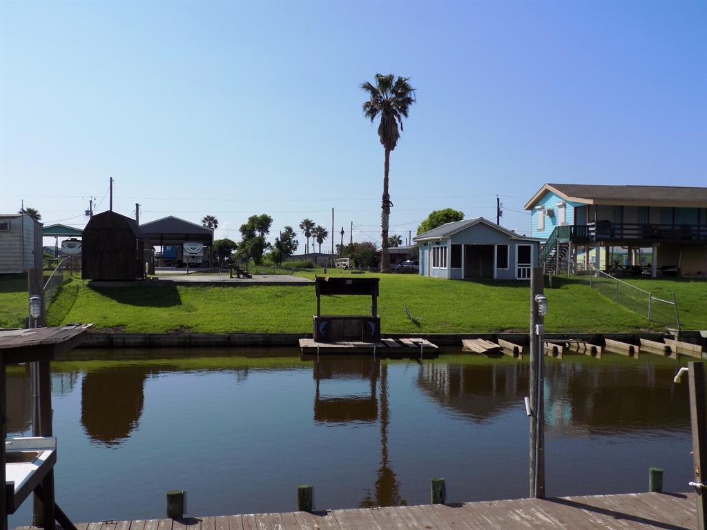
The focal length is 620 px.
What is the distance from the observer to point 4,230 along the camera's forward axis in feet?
123

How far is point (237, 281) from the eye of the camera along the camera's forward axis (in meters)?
34.1

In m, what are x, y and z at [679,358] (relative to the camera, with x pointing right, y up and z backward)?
(12.17, -3.50, -23.12)

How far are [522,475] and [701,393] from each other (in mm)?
5372

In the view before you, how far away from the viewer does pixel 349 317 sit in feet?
79.3

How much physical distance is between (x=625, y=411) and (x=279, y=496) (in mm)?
9489

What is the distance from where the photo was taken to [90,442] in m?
12.0

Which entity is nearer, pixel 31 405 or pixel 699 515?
pixel 699 515

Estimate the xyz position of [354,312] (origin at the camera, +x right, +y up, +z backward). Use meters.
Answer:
(0.05, -2.21, -28.97)

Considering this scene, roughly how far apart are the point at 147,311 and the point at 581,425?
20194 mm

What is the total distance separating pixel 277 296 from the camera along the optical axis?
103ft

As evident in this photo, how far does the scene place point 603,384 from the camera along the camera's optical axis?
59.7ft

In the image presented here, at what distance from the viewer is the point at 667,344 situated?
25109 millimetres

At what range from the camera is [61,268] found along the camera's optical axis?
3244 centimetres

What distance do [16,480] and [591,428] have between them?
11.5m

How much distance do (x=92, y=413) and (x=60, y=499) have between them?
551 cm

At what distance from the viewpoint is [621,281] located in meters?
33.8

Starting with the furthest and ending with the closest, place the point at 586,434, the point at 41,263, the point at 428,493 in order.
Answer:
the point at 41,263
the point at 586,434
the point at 428,493

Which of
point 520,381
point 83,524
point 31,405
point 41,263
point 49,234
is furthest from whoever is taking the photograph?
point 49,234

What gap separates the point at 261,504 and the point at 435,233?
113 feet

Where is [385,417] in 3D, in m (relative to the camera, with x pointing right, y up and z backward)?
(0.73, -3.49, -14.12)

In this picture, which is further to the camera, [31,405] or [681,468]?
[31,405]
